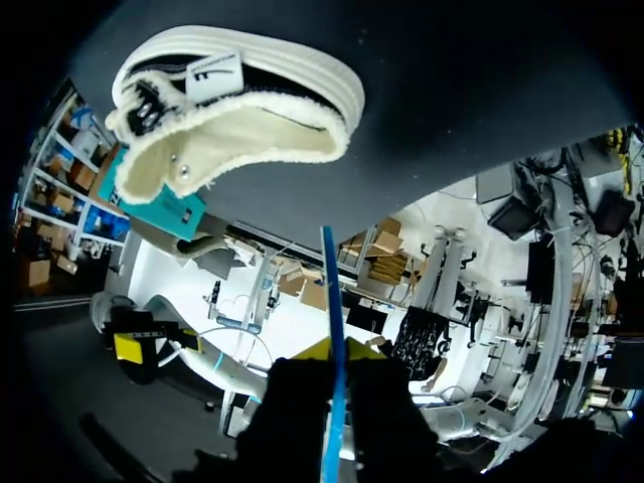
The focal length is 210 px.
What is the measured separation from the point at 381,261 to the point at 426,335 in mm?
1557

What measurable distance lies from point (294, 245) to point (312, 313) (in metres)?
2.134

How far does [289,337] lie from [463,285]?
9.308ft

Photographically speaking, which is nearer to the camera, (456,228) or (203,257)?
(456,228)

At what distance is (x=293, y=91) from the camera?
0.284ft

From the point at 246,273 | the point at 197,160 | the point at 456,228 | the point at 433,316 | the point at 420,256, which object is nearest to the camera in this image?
the point at 197,160

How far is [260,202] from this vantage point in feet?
1.452

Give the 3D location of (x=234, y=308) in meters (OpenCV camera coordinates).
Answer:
(-1.466, 0.742, 2.772)

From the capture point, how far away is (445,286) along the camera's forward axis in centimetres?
158.0

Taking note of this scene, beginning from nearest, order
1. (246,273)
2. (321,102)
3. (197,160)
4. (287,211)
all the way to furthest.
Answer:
(321,102), (197,160), (287,211), (246,273)

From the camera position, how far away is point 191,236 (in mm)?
628

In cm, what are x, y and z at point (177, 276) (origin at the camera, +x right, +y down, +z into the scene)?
(-275.3, 32.6, 292.1)

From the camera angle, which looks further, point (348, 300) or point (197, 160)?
point (348, 300)

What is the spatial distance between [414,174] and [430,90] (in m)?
0.101

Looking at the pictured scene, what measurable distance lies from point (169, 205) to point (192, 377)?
3.388 meters

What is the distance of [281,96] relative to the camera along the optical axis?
8.5cm

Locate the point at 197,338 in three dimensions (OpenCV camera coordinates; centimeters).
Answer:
(-17.2, 10.1, 20.8)

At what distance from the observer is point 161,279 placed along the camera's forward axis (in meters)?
2.843

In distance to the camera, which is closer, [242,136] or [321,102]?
[321,102]

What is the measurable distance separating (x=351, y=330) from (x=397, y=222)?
220.4cm

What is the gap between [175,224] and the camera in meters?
0.490

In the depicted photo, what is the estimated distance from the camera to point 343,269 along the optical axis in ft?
4.789

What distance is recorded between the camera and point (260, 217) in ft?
1.931
